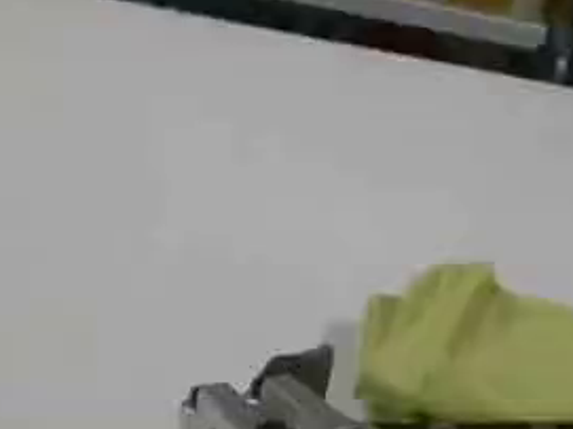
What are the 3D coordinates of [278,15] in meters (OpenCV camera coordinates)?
(-0.012, -0.375, 1.338)

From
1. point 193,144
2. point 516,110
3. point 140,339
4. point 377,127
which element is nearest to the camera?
point 140,339

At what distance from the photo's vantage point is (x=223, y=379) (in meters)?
0.258

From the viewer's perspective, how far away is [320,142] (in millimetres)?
433

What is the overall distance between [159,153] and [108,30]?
0.207 metres

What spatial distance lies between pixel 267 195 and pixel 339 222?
43 mm

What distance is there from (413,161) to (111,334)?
0.219 metres

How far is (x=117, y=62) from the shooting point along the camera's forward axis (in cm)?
51.1

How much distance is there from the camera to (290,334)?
280 millimetres

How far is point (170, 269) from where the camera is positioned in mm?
311

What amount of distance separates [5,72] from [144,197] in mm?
170

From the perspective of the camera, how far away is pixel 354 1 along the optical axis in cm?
108.0

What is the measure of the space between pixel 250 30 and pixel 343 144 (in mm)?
217

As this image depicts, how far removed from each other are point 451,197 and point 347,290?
114 millimetres

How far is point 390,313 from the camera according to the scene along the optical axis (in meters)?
0.280

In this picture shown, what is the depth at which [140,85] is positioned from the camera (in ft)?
1.571

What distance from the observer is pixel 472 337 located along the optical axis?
0.897 feet

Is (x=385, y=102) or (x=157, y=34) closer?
(x=385, y=102)

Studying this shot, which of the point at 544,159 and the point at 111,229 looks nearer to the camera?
the point at 111,229

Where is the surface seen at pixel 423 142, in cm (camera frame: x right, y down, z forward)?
(9.0, -4.7, 45.1)

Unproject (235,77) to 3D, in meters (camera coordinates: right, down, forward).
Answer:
(-0.034, -0.098, 0.511)

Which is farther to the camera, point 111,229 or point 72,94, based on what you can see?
point 72,94

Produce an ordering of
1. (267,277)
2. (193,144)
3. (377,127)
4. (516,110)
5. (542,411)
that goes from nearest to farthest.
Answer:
(542,411) → (267,277) → (193,144) → (377,127) → (516,110)
